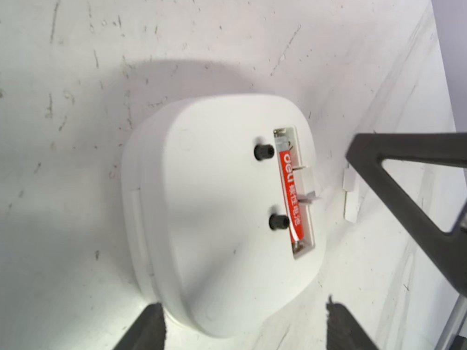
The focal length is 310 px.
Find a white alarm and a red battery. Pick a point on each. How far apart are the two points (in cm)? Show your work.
White alarm: pixel (211, 208), depth ≈ 11.7 cm
Red battery: pixel (292, 199), depth ≈ 14.9 cm
Difference in the image plane ≈ 3.5 cm
Depth difference = 14.9 - 11.7 = 3.2 cm
Total distance = √(difference in the image plane² + depth difference²) = √(3.5² + 3.2²) = 4.7 cm
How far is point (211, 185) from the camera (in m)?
0.118
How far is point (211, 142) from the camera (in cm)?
12.0
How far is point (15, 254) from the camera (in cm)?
10.8
